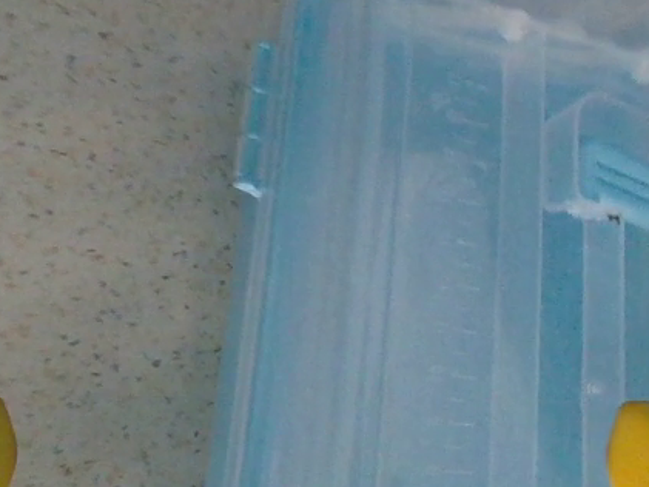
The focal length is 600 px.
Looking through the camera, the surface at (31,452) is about 21.4 centimeters away.
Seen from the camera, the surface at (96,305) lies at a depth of 22.8 centimeters.
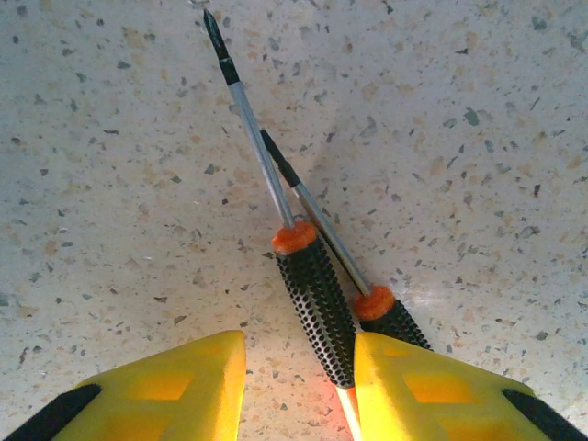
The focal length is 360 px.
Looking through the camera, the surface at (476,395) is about 6.1 centimeters away.
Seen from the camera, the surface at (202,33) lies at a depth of 7.9 centimeters.
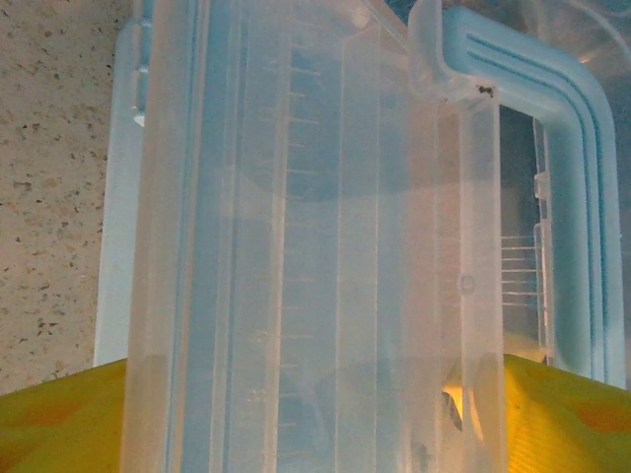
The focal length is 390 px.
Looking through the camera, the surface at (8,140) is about 14.6 centimeters away.
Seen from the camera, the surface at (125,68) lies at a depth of 17.9 centimeters.
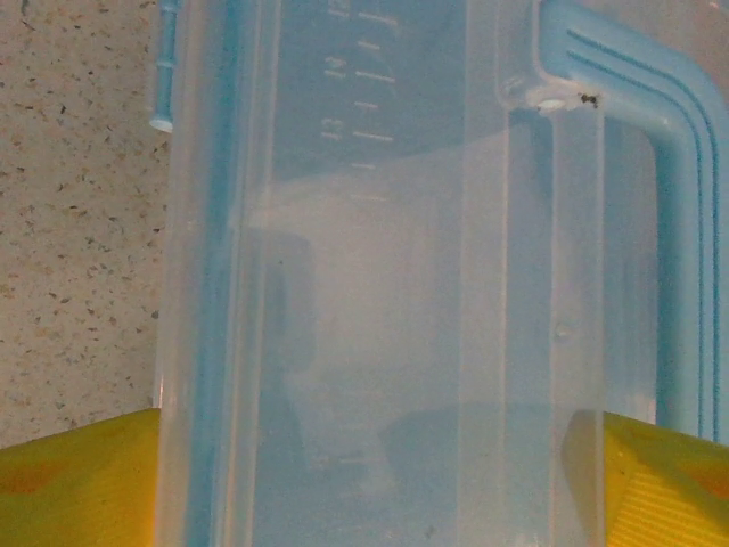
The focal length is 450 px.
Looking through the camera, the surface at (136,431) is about 8.0 centimeters away.
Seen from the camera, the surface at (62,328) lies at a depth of 16.3 centimeters.
